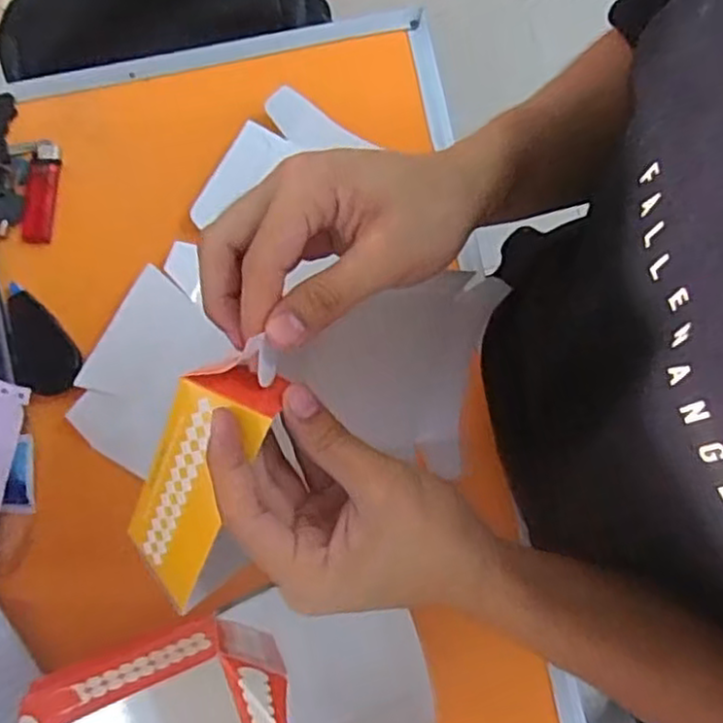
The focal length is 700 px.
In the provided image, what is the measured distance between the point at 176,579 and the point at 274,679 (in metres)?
0.07

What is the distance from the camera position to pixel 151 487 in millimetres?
316

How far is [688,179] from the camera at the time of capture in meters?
0.24

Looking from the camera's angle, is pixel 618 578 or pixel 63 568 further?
pixel 63 568

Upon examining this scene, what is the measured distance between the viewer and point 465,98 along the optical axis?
7.810 feet

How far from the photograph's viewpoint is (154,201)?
2.011 ft

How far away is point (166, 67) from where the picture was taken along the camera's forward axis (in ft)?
1.95

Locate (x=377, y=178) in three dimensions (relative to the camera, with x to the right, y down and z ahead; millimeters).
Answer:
(7, -76, 290)

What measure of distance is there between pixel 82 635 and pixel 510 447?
0.32 metres

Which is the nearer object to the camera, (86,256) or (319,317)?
(319,317)

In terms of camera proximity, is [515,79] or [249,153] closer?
[249,153]

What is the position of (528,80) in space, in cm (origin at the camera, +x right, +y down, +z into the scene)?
(56.3, -95.1, 236.4)

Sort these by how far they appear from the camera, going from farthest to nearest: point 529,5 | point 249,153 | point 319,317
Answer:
point 529,5
point 249,153
point 319,317

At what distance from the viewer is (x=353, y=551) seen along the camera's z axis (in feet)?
0.93

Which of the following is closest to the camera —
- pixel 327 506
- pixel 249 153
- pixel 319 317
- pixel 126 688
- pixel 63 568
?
pixel 319 317

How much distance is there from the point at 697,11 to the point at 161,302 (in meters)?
0.40

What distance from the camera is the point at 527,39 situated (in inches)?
91.38

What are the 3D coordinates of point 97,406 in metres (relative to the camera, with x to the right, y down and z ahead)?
(-0.196, 0.034, 0.527)

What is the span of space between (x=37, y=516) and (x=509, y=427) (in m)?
0.35

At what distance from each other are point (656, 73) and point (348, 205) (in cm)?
13.7

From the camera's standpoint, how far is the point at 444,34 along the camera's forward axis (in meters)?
2.28

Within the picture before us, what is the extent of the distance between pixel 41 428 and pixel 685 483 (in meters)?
0.45

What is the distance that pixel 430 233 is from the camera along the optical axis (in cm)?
29.1
